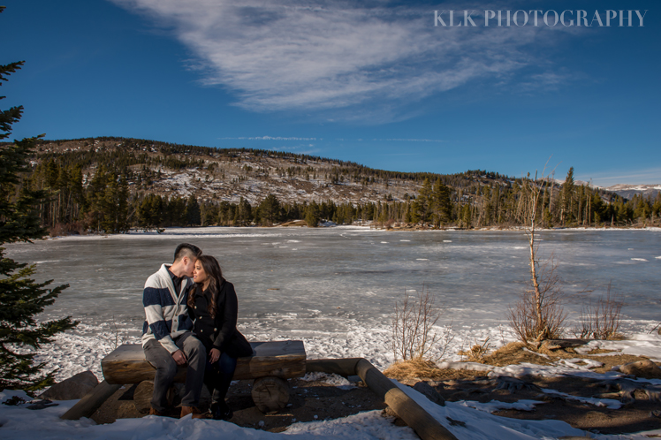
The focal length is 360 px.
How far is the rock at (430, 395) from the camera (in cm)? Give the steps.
Endpoints: (415, 383), (445, 404)
Real span ≈ 37.3 cm
Span in pixels = sqrt((445 - 415)^2 + (404 - 383)^2) = 37 px
Depth = focal length * real span / span in pixels = 360 * 37.3 / 37 = 362.9 cm
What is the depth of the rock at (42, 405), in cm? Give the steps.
Endpoints: (29, 409), (57, 403)
Real span ≈ 24.9 cm
Span in pixels = sqrt((57 - 29)^2 + (409 - 403)^2) = 29 px
Depth = focal length * real span / span in pixels = 360 * 24.9 / 29 = 309.1 cm
